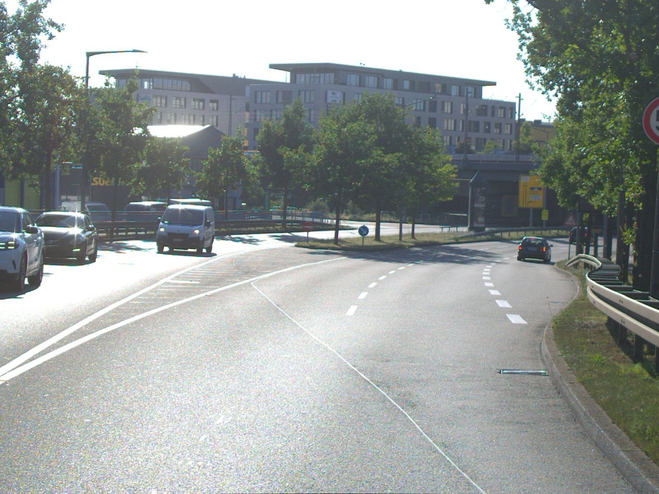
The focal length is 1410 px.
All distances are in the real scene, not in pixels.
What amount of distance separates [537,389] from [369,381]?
167 centimetres

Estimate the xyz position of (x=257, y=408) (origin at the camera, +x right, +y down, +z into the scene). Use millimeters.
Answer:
(-594, 1329, 11669)

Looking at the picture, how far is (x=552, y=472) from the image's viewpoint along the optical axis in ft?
29.9

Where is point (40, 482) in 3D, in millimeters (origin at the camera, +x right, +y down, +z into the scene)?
(-1665, 1350, 8137)

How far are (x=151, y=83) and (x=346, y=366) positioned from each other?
56.7 m

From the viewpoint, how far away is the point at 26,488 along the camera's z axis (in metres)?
7.87

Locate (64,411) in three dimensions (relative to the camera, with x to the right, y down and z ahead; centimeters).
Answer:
(-207, 127, 1099)

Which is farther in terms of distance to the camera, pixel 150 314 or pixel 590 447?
pixel 150 314

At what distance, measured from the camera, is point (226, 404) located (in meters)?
11.9

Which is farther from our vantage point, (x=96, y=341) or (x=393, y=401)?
(x=96, y=341)

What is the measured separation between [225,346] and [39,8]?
98.6ft

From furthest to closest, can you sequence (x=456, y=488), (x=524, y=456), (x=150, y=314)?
(x=150, y=314) > (x=524, y=456) > (x=456, y=488)

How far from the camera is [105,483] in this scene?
26.9 ft

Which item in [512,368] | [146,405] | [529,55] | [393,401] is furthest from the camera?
[529,55]

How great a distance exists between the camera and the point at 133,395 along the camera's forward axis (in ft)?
39.7

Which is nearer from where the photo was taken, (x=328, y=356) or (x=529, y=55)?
(x=328, y=356)

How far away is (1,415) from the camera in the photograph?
10609 millimetres

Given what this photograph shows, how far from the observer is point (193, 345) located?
17137mm

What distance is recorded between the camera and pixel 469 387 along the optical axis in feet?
45.6

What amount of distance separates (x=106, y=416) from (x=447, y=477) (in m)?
3.07

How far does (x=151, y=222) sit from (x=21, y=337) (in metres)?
57.1

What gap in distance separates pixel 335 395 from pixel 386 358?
3.89m

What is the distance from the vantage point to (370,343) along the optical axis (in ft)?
61.9
